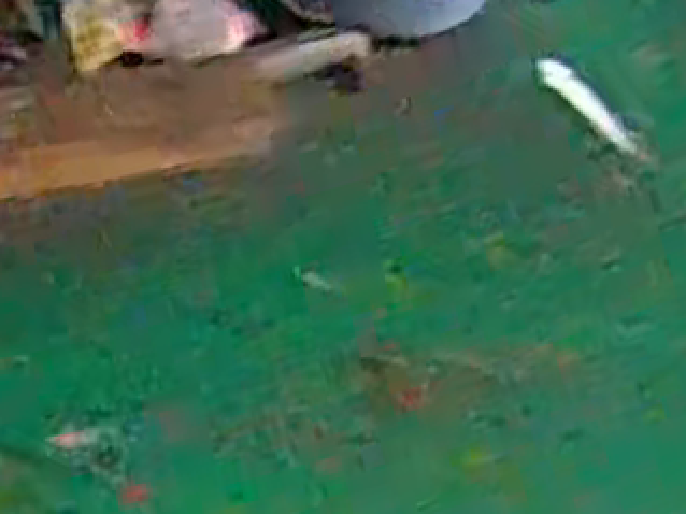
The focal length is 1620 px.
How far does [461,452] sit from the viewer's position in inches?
27.03

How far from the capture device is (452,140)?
2.708 ft

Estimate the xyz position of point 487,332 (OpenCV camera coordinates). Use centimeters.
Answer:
(6.4, 3.4, 74.5)

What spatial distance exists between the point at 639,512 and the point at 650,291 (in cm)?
12.7

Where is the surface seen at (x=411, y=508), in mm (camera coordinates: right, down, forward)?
(27, 101, 661)

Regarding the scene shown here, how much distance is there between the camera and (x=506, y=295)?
2.492 ft

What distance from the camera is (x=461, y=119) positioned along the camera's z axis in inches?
32.72

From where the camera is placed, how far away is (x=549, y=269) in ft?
2.513

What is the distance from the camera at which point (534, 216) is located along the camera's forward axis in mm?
788

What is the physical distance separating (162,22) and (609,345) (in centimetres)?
26.0

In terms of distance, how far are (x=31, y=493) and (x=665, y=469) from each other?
0.255 meters

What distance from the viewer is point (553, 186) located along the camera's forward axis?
798 mm

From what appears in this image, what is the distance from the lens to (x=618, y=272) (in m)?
0.761

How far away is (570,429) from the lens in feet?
2.284

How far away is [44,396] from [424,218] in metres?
0.217

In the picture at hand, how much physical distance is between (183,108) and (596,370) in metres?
0.233

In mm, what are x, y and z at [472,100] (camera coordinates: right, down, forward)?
(65, -81, 842)
